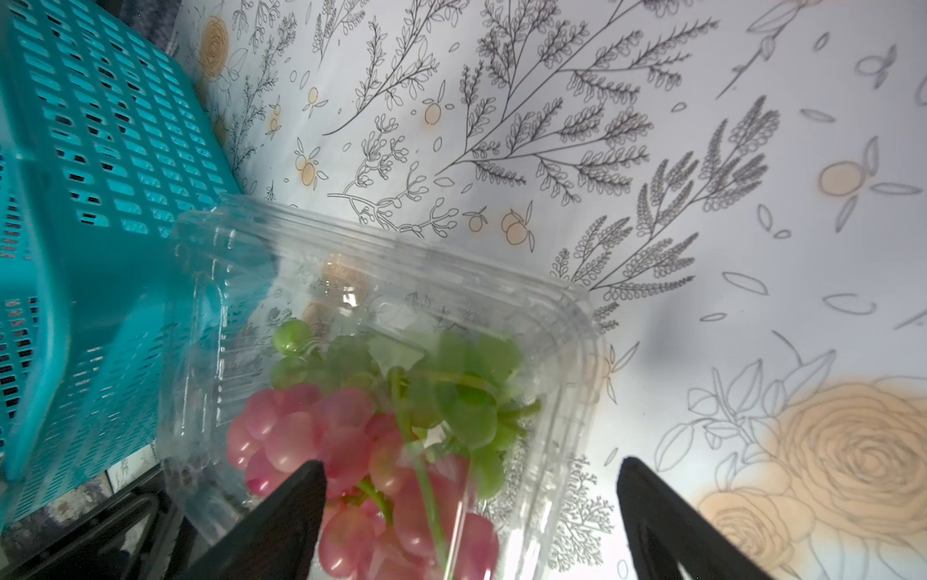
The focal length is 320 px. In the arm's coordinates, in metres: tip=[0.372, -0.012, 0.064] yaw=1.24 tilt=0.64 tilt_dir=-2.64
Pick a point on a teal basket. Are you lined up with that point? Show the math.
Teal basket: pixel (114, 160)
Spot straight below the gripper: (529, 410)
Gap right in the picture ~ -0.186 m
Gap up in the picture ~ 0.105 m
Picture right, in the arm's axes = (cos(yaw), sin(yaw)) = (cos(1.24), sin(1.24)) = (0.325, 0.946)
Picture up, in the arm's axes = (-sin(yaw), cos(yaw)) = (-0.946, 0.325)
Move = gap right * picture right + gap up * picture up = -0.186 * (0.325, 0.946) + 0.105 * (-0.946, 0.325) = (-0.160, -0.142) m
Goal = tip + move = (0.372, -0.012) + (-0.160, -0.142) = (0.212, -0.154) m
Distance to move = sqrt((-0.160)**2 + (-0.142)**2) = 0.214 m
Lined up (within 0.02 m)? 0.214 >= 0.02, so no
